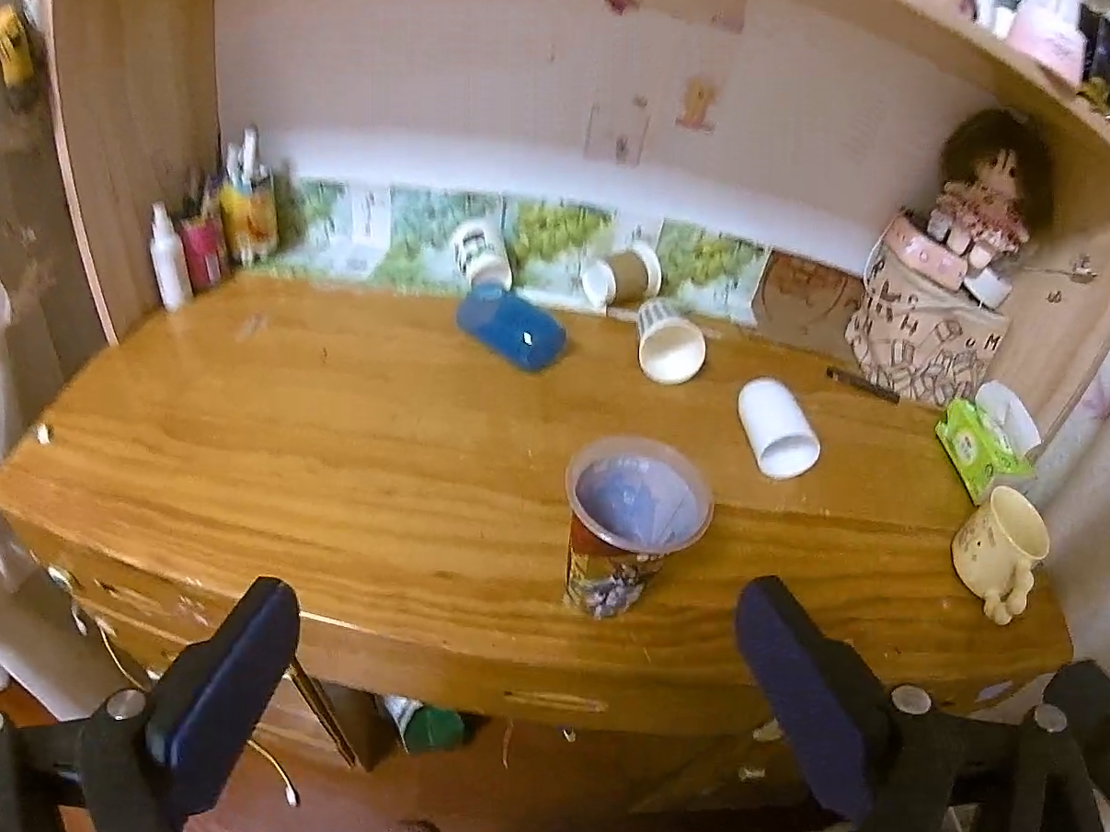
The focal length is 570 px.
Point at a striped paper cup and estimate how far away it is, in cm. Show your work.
Pixel: (668, 345)
Edges: (671, 307), (671, 384)
Apparent size = 384 - 307 = 77 px
Physical size ≈ 8.2 cm
Distance from the camera = focal length * physical size / apparent size = 570 * 8.2 / 77 = 60.7 cm
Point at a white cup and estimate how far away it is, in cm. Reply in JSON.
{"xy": [776, 427], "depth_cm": 47.3}
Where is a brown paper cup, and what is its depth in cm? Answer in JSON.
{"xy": [623, 274], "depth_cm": 65.7}
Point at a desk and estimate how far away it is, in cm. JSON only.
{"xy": [344, 455], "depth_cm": 46.4}
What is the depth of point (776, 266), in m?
0.686
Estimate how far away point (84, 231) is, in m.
0.448
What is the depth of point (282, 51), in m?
0.569
